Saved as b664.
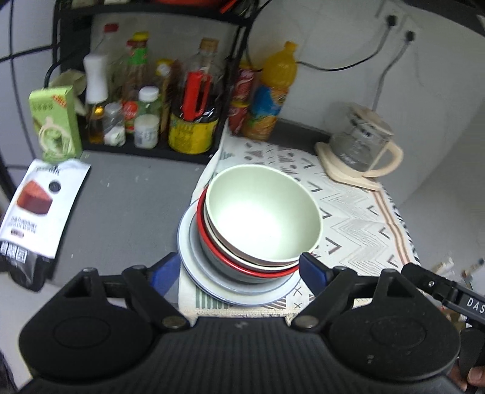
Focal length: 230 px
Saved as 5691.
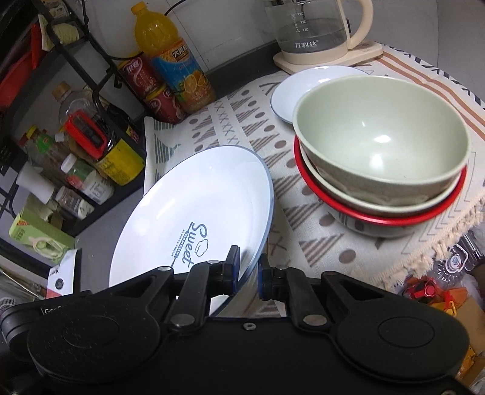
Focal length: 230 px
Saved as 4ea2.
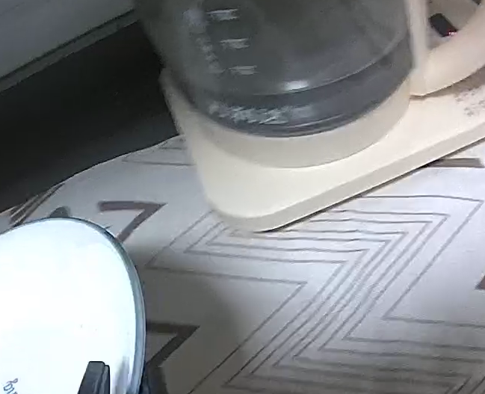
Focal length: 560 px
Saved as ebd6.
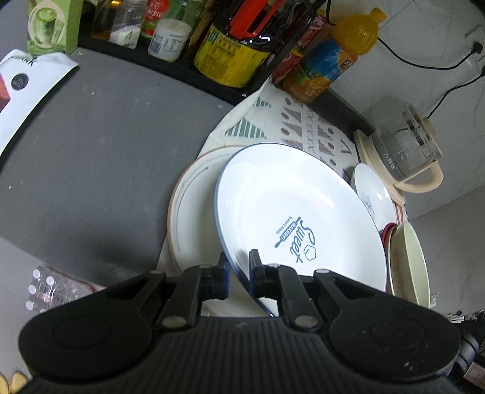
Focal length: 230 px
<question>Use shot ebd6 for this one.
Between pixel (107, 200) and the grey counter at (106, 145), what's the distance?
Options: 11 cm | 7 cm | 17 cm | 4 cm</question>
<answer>7 cm</answer>
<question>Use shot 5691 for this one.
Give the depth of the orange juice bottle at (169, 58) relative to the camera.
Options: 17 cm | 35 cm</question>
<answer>35 cm</answer>
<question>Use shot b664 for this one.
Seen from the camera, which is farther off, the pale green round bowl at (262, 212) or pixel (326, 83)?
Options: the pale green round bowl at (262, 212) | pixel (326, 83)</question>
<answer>pixel (326, 83)</answer>
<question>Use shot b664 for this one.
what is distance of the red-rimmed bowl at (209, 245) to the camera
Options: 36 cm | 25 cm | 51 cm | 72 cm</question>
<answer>25 cm</answer>
